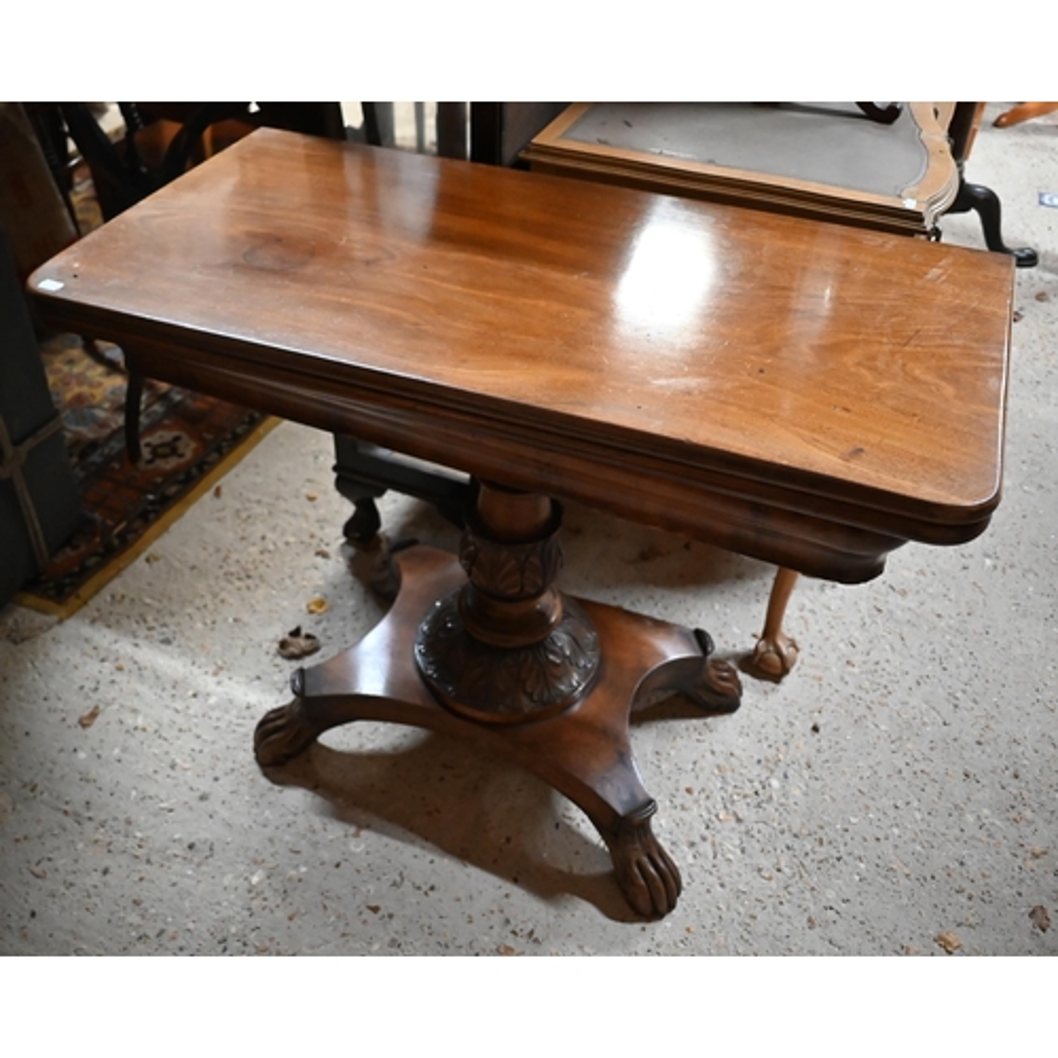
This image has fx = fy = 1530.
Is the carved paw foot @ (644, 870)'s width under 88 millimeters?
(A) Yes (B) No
(A)
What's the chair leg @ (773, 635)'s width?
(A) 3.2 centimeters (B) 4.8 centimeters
(B)
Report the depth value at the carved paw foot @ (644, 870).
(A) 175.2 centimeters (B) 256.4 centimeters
(A)
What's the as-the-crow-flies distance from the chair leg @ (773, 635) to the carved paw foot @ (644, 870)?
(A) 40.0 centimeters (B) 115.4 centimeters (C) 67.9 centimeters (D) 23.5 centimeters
(A)
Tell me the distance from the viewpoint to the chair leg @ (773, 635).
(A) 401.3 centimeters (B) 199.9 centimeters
(B)
